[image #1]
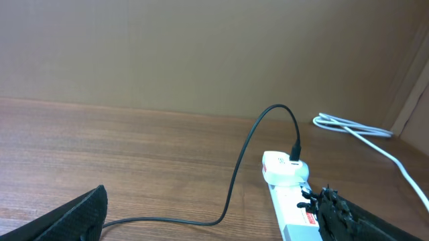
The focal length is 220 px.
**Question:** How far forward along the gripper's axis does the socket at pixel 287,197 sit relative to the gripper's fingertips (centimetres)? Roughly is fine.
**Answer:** 18

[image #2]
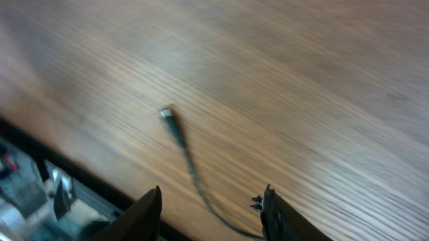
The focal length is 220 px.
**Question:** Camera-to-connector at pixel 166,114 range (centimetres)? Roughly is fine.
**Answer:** 18

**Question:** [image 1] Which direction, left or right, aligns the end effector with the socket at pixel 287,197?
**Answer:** right

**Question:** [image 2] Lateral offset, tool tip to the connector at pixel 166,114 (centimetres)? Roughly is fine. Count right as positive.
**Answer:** -4

